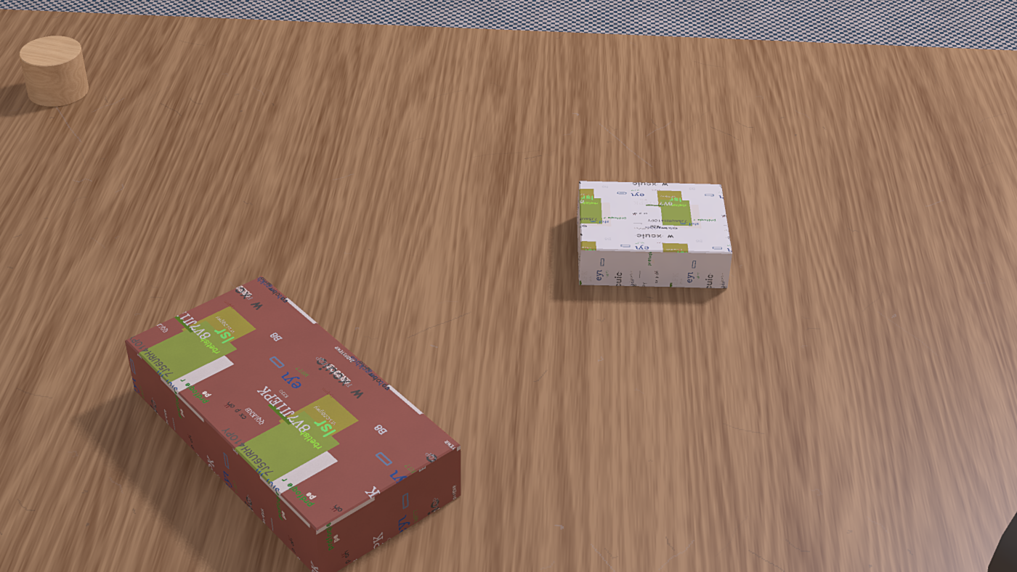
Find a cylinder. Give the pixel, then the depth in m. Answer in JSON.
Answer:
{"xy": [54, 71], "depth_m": 1.027}

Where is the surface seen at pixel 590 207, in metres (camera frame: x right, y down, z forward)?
(0.051, -0.048, 0.911)

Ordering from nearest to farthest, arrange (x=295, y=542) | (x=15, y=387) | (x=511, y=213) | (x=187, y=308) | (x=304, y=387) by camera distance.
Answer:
1. (x=295, y=542)
2. (x=304, y=387)
3. (x=15, y=387)
4. (x=187, y=308)
5. (x=511, y=213)

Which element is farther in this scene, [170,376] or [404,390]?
[404,390]

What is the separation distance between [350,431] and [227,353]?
0.297 ft

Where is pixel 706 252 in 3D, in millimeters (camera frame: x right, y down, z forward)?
(117, -20, 877)

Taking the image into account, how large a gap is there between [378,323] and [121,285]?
16.0cm

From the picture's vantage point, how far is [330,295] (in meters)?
0.884

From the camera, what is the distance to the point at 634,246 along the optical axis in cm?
88.0

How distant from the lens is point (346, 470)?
720mm

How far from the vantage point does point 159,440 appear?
787 mm

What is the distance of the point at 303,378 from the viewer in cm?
77.1

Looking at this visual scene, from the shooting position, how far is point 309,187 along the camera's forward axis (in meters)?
0.971

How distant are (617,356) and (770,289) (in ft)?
0.374

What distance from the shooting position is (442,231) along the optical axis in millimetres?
935

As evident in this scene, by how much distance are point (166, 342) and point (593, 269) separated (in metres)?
0.255

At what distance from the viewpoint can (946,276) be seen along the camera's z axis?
2.977ft

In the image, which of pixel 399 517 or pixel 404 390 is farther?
pixel 404 390
